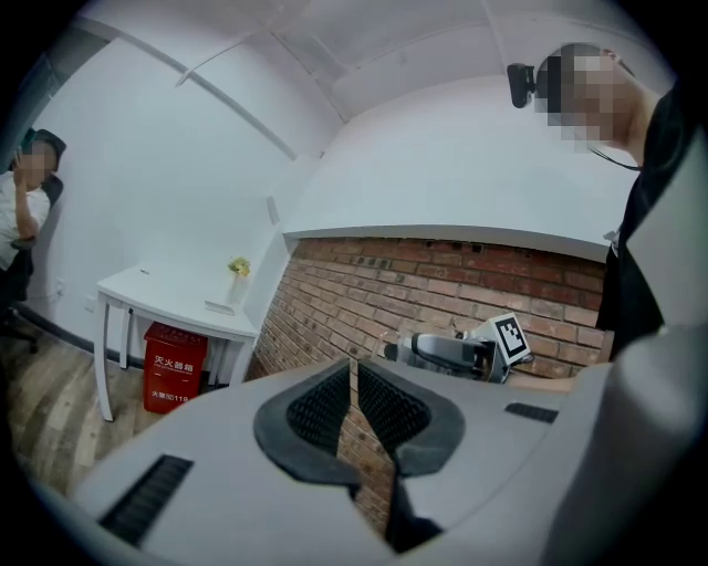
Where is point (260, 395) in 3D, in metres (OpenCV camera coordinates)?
(-0.043, 0.051, 0.061)

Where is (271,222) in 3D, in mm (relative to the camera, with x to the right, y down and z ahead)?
(-694, -503, 1272)

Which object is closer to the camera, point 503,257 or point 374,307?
point 503,257

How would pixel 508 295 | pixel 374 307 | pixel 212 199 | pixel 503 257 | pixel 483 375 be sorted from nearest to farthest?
pixel 483 375 < pixel 508 295 < pixel 503 257 < pixel 374 307 < pixel 212 199

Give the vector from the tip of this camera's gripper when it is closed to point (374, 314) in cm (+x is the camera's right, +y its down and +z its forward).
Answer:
(7.7, 8.2, 58.3)

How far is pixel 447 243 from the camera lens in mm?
611

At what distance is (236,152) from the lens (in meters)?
0.909

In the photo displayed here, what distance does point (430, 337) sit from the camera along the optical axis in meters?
0.166

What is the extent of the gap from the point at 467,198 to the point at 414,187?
23.1 centimetres

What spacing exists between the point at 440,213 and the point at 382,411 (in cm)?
60.1

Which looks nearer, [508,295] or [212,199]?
[508,295]

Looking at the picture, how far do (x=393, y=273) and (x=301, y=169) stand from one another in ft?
3.988

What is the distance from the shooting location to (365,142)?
1.039 meters

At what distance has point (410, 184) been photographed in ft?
2.090

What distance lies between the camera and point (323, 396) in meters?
0.078

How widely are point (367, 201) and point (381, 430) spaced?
82.7cm

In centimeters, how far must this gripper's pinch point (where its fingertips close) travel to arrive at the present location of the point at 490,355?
17.8

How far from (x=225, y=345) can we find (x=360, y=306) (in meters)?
1.141

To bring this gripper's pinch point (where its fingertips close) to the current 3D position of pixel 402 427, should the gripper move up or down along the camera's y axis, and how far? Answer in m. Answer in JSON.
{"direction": "down", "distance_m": 0.018}

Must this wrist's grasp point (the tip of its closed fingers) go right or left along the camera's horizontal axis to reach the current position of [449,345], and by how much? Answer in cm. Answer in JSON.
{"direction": "right", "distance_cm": 9.8}

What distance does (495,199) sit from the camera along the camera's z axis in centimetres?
41.2

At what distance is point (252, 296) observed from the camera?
44.72 inches

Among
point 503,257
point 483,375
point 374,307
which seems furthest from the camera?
point 374,307

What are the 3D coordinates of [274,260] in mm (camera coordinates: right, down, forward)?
(-619, -173, 1221)

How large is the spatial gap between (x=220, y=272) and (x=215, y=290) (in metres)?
0.138

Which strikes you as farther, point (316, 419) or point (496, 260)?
point (496, 260)

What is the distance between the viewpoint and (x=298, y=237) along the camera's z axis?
1200mm
